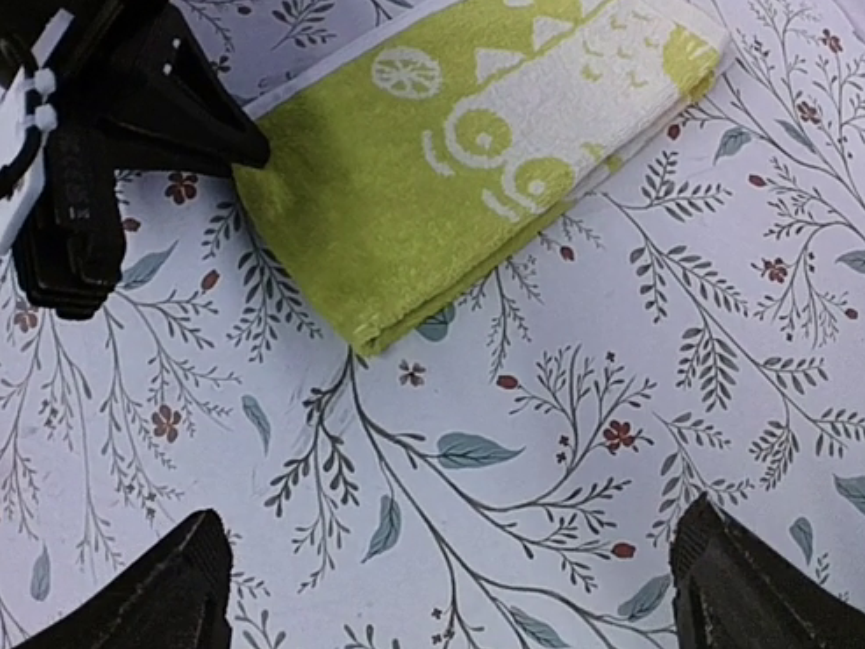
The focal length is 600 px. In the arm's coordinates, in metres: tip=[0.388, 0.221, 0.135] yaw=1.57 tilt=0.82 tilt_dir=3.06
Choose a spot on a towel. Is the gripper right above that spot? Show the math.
Towel: pixel (444, 137)
Going straight down, the gripper lands at: (425, 501)
Error right in the image ≈ 0.010 m
Error up in the image ≈ 0.148 m
Image right, in the arm's axes = (cos(yaw), sin(yaw)) = (cos(1.57), sin(1.57)) = (0.001, 1.000)
Image up, in the arm's axes = (-sin(yaw), cos(yaw)) = (-1.000, 0.001)
Move = error right × image right + error up × image up = 0.010 × (0.001, 1.000) + 0.148 × (-1.000, 0.001) = (-0.148, 0.010) m
New position = tip + move = (0.388, 0.221) + (-0.148, 0.010) = (0.240, 0.231) m
Length of the move = √((-0.148)² + 0.010²) = 0.148 m
Lined up (within 0.02 m)? 0.148 ≥ 0.02, so no
